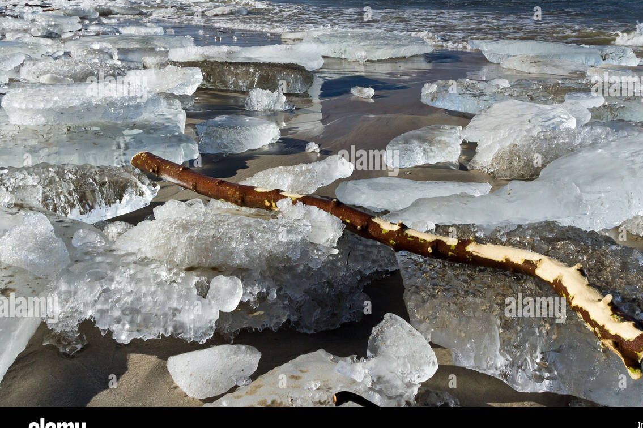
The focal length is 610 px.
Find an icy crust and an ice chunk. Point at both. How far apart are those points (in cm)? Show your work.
Icy crust: at (203, 252), depth ≈ 124.6 cm
Ice chunk: at (574, 190), depth ≈ 155.7 cm
Difference across the image ≈ 86.8 cm
Depth difference = 155.7 - 124.6 = 31.1 cm
Distance = √(difference across the image² + depth difference²) = √(86.8² + 31.1²) = 92.2 cm
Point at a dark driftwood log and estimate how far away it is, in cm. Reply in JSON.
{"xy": [443, 247], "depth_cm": 120.4}
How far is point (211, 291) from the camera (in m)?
1.16
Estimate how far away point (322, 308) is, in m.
1.23
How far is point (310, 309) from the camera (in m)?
1.22
